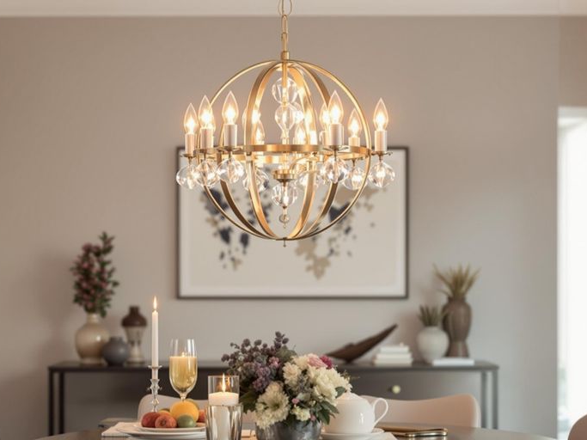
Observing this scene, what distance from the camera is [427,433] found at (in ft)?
9.81

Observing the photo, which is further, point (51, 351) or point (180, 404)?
point (51, 351)

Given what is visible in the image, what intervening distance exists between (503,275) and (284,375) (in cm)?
295

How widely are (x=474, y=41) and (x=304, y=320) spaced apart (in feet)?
5.18

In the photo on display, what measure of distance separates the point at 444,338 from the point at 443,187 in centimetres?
74

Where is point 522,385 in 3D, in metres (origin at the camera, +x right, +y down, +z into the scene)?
(1.10, 0.79, 5.31)

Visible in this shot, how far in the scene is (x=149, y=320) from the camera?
5302mm

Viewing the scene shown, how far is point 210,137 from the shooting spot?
265 cm

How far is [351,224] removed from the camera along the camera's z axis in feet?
17.4

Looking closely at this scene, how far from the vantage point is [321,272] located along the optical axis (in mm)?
5292

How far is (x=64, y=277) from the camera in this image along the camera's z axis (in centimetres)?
531

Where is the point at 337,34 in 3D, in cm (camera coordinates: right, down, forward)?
(21, -90, 535)

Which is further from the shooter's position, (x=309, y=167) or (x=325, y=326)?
(x=325, y=326)

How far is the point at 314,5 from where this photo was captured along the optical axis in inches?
209

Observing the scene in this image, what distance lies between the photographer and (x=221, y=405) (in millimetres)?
2523

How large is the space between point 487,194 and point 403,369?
98 cm

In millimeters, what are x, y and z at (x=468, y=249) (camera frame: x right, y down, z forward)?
(842, 142, 5319)

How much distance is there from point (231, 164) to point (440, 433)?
3.35 ft

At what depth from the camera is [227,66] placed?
5335 millimetres

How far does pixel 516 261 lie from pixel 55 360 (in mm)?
2271
